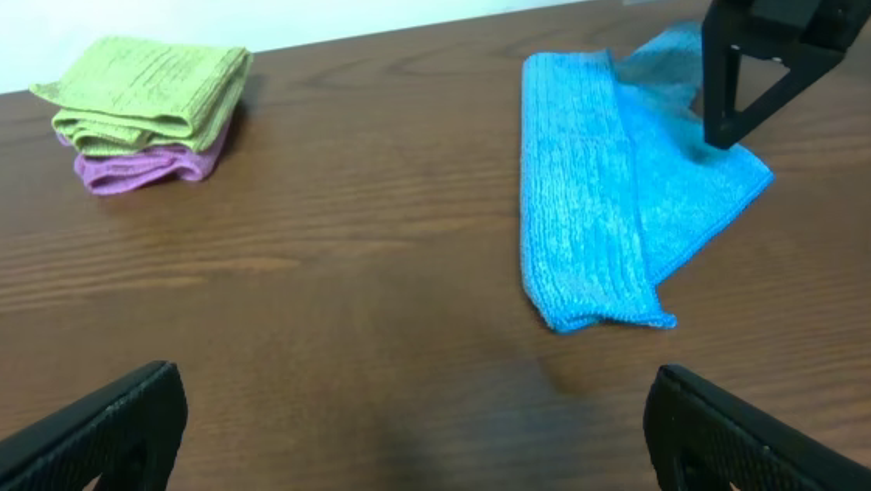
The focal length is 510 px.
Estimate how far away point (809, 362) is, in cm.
24.1
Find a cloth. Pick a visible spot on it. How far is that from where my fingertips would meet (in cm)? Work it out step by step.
Where the fingertips would meet: pixel (405, 390), depth ≈ 9.5 cm
Cloth: pixel (632, 190), depth ≈ 32.3 cm
Forward = object depth - fingertip depth = 32.3 - 9.5 = 22.8 cm
Right of the fingertips ≈ 14.3 cm
Down from the fingertips ≈ -4.8 cm
Distance = √(forward² + right² + down²) = √(22.8² + 14.3² + (-4.8)²) = 27.3 cm
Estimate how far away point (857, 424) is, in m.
0.219
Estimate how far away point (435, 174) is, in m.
0.381
